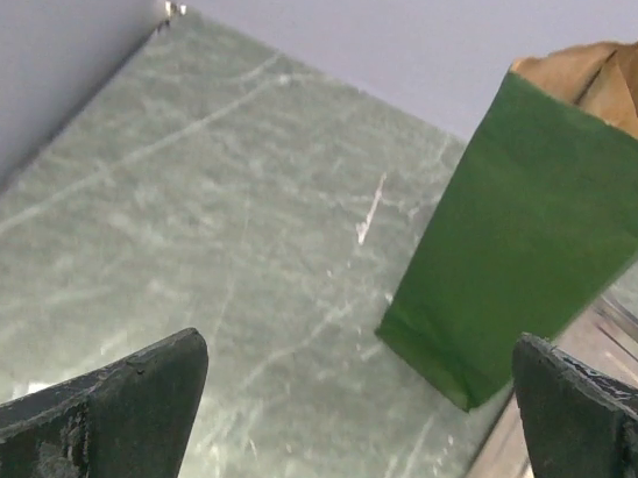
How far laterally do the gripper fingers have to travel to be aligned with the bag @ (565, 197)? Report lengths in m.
right 0.104
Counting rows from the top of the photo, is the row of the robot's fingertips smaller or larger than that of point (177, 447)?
smaller
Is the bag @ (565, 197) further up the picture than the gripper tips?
yes
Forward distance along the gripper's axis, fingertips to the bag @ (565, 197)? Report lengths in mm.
121
